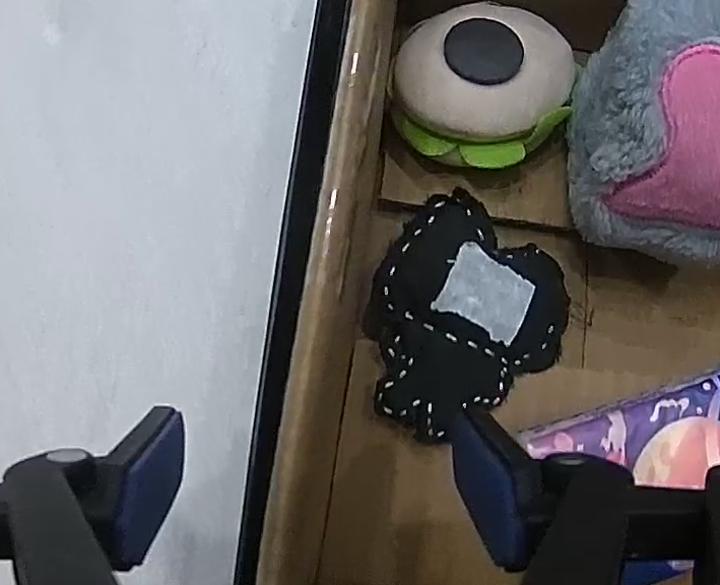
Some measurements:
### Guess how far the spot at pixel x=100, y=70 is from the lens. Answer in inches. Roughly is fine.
roughly 11 in

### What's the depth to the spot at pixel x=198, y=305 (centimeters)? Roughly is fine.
roughly 24 cm

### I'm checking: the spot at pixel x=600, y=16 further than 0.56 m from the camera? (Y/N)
N

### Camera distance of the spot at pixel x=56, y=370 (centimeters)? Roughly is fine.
roughly 23 cm

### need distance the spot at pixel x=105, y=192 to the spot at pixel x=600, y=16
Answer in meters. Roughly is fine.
roughly 0.18 m

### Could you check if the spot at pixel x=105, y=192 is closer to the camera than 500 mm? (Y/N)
Y

